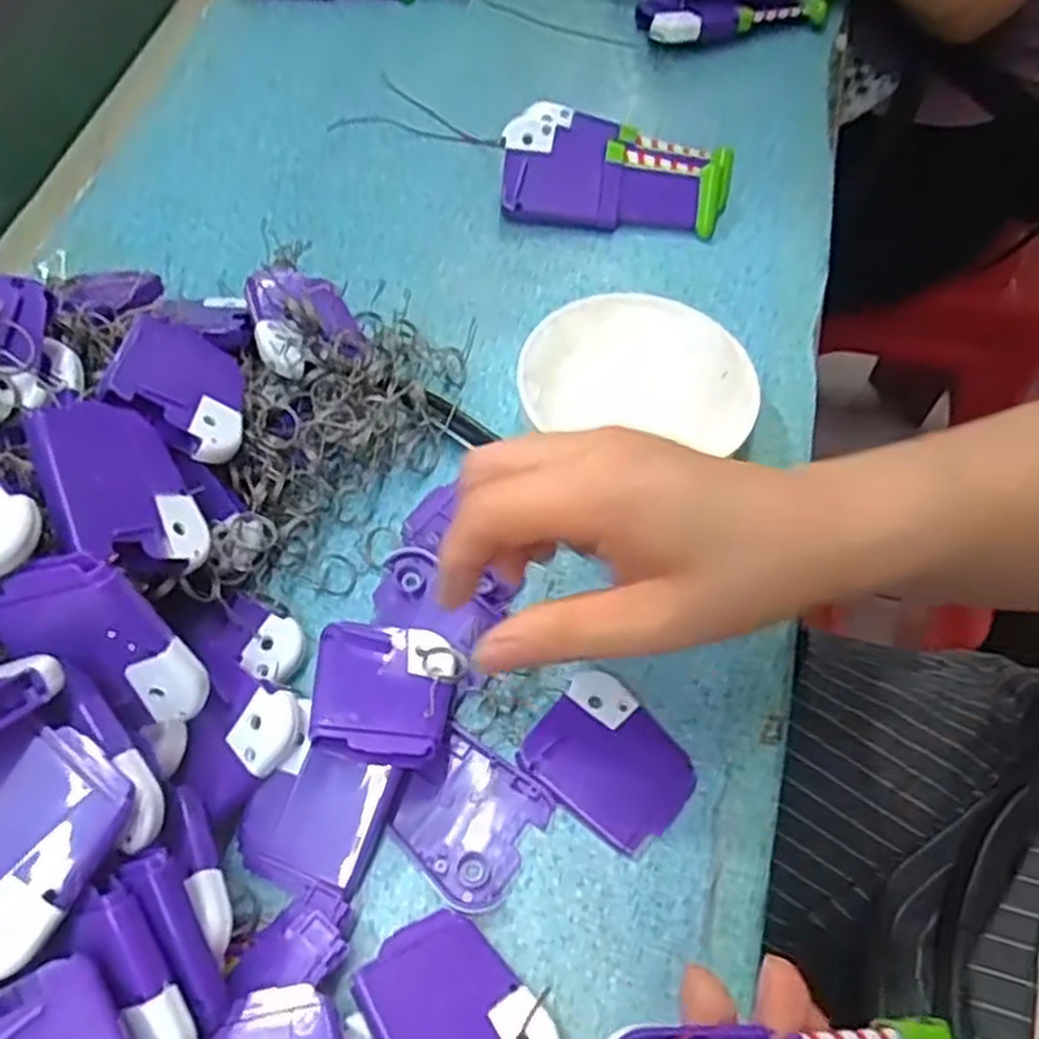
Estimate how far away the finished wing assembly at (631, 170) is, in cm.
44.6
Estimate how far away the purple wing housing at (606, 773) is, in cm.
30.9
